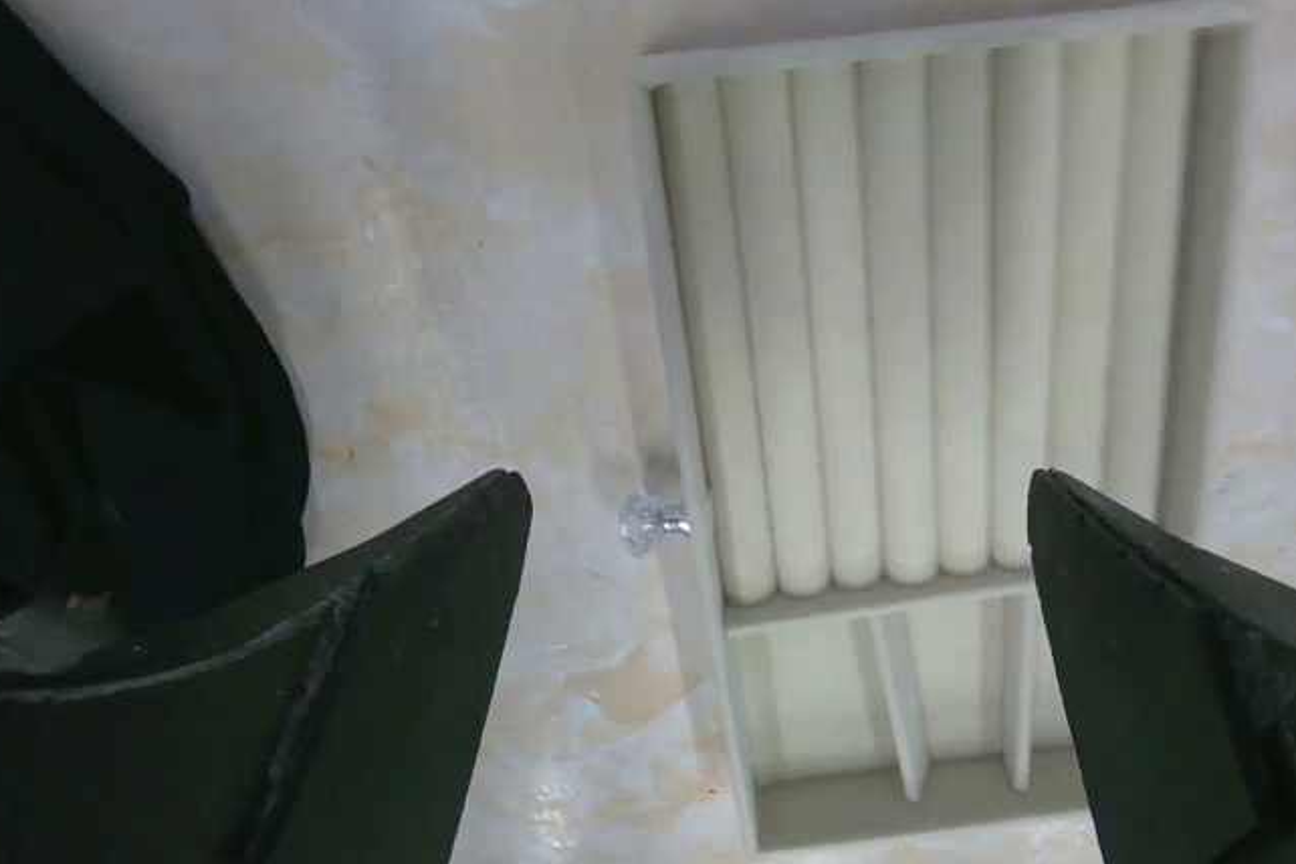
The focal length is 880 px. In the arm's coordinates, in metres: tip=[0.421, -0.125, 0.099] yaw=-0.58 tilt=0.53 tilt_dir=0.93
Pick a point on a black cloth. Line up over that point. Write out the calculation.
Black cloth: pixel (103, 426)
Where the gripper would land: (764, 345)
Gap right in the image ≈ -0.142 m
Gap up in the image ≈ -0.002 m
Image right, in the arm's axes = (cos(yaw), sin(yaw)) = (cos(-0.58), sin(-0.58)) = (0.836, -0.548)
Image up, in the arm's axes = (-sin(yaw), cos(yaw)) = (0.548, 0.836)
Move = gap right × image right + gap up × image up = -0.142 × (0.836, -0.548) + (-0.002) × (0.548, 0.836) = (-0.120, 0.076) m
Goal = tip + move = (0.421, -0.125) + (-0.120, 0.076) = (0.301, -0.049) m
Length of the move = √((-0.120)² + 0.076²) = 0.142 m
Already lined up (within 0.02 m)? 0.142 ≥ 0.02, so no
